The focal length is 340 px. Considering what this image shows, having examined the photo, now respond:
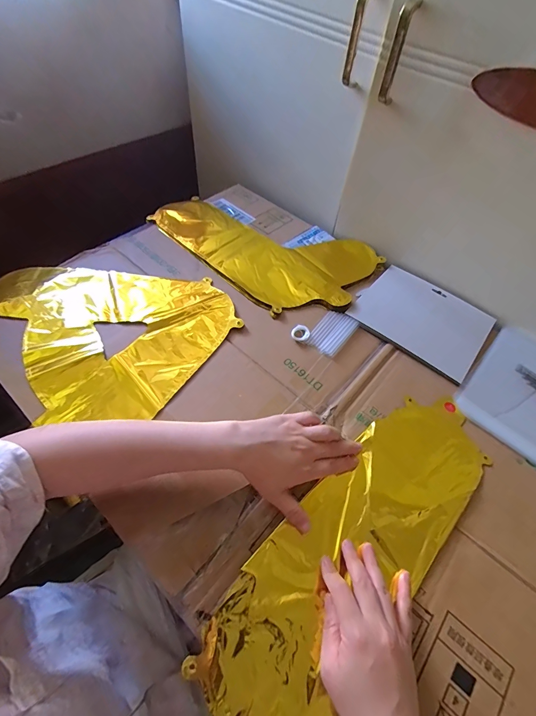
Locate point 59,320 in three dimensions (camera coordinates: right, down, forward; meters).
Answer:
(-0.305, -0.055, 0.496)

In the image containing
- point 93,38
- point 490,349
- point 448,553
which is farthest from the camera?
point 93,38

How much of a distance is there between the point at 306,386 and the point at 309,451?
109 millimetres

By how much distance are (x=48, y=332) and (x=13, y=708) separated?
40.1 centimetres

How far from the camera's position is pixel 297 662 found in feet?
0.99

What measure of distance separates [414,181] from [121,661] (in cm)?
76.4

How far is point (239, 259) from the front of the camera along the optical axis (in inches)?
23.26

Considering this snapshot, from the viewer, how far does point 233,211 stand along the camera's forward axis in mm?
681

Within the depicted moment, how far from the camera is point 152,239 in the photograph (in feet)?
2.03

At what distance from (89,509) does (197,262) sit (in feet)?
2.13

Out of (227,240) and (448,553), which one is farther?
(227,240)

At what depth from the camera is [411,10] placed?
0.40 metres

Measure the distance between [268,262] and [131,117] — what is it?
2.401 feet

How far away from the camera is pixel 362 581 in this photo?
1.040ft

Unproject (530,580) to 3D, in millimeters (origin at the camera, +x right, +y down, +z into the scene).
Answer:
(269, 228, 347)

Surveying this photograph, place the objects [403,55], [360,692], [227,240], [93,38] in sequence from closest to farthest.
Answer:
[360,692]
[403,55]
[227,240]
[93,38]

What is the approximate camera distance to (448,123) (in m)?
0.48

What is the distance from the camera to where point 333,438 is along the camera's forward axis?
1.298 feet

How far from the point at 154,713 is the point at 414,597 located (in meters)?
0.30

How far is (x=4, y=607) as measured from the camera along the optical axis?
0.30 m

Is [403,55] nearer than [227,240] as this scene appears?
Yes

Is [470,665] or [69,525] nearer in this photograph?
[470,665]

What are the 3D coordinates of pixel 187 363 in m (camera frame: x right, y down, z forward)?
(-0.110, 0.007, 0.463)
